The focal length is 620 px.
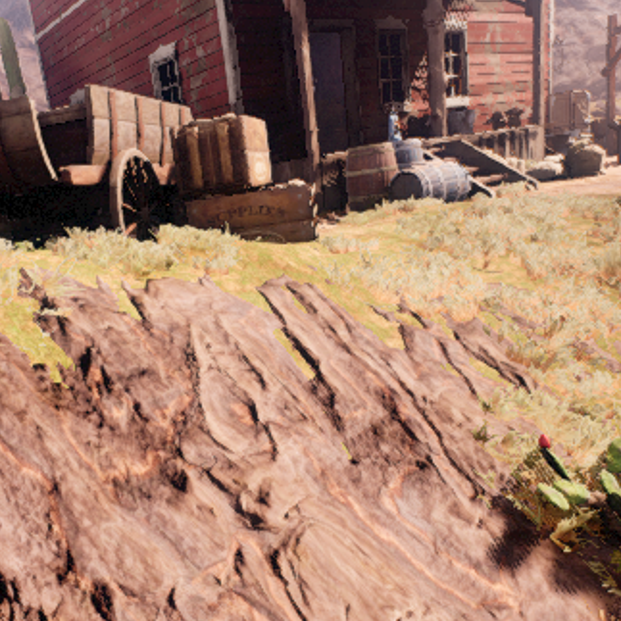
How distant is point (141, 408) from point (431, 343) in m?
2.17

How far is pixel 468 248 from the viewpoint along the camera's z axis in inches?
214

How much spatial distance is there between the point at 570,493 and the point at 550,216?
3.94 meters

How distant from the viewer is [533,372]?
4.03 meters

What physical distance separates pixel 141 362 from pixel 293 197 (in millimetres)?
2878

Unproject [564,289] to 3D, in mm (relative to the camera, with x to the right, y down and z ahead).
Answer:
(1871, -131, 5070)

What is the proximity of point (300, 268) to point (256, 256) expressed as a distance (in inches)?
12.2

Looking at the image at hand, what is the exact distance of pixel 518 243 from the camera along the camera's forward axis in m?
5.68

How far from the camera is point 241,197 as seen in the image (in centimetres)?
530

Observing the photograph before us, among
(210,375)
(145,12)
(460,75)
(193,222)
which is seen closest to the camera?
(210,375)

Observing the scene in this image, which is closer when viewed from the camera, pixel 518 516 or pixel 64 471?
pixel 64 471

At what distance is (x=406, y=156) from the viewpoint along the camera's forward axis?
30.4 feet

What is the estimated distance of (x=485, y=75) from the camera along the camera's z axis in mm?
15333

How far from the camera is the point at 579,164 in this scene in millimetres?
12189

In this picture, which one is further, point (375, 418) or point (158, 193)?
point (158, 193)

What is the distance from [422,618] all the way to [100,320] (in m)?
1.86

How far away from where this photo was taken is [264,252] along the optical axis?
165 inches

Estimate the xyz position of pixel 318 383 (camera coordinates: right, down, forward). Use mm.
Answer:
(21, 386, 3200)

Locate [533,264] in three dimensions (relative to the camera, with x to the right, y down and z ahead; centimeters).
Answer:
(170, -33, 525)

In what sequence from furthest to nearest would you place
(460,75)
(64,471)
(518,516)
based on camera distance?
(460,75), (518,516), (64,471)

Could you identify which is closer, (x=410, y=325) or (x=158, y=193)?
(x=410, y=325)

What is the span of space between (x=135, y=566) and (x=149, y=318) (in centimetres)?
142

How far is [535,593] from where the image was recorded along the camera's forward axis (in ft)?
8.99
